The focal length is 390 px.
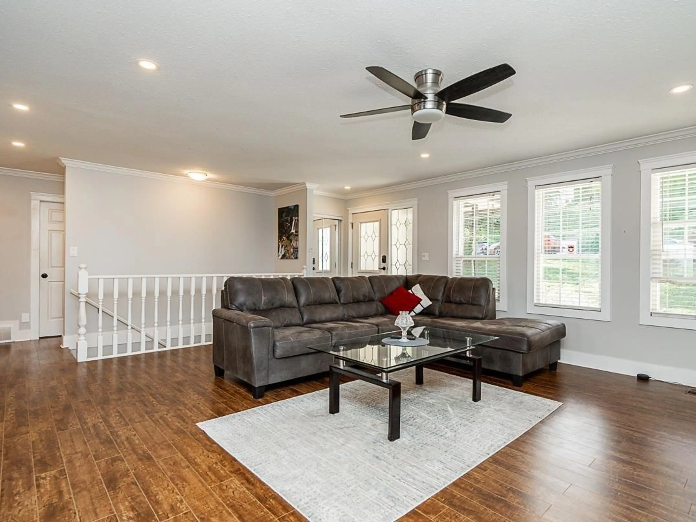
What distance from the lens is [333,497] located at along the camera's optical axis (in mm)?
1924

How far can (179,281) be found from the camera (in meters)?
5.89

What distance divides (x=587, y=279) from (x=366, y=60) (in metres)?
3.57

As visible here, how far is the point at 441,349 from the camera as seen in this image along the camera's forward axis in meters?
3.08

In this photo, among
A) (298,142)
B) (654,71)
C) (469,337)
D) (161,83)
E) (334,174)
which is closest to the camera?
(654,71)

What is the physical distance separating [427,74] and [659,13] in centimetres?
125

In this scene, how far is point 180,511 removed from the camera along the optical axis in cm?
184

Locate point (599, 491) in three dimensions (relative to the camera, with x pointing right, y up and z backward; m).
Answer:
(1.29, -1.18, -1.91)

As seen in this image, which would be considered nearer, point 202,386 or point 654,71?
point 654,71

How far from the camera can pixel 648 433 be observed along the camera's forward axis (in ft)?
8.36

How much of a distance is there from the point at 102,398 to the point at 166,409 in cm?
70

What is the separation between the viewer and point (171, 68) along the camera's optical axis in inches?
107

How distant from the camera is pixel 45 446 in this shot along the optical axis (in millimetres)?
2537

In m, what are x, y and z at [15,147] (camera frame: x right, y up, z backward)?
(-3.81, 1.31, -4.75)

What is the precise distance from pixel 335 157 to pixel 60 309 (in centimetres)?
498

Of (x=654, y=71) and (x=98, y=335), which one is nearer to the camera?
(x=654, y=71)

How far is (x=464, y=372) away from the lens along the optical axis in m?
4.10

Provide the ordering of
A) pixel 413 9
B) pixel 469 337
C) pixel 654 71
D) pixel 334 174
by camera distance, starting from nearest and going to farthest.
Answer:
pixel 413 9 < pixel 654 71 < pixel 469 337 < pixel 334 174

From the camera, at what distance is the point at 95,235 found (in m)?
5.60

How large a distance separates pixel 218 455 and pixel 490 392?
231 centimetres

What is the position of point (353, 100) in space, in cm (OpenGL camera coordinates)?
(5, 131, -319)

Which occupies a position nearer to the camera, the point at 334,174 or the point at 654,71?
the point at 654,71

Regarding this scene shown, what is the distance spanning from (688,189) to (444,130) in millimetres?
2474
